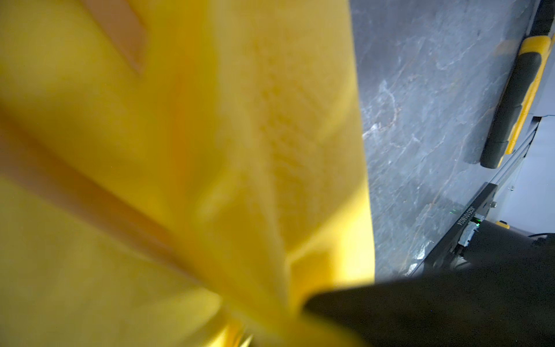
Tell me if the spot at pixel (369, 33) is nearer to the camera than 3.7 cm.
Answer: no
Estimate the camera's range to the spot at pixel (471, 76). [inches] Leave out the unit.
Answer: 5.9
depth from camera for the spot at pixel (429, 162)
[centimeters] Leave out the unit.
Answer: 15.6
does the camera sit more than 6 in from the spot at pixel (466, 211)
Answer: yes
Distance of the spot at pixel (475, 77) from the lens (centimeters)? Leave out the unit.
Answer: 15.4
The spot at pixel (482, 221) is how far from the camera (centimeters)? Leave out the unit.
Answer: 27.2
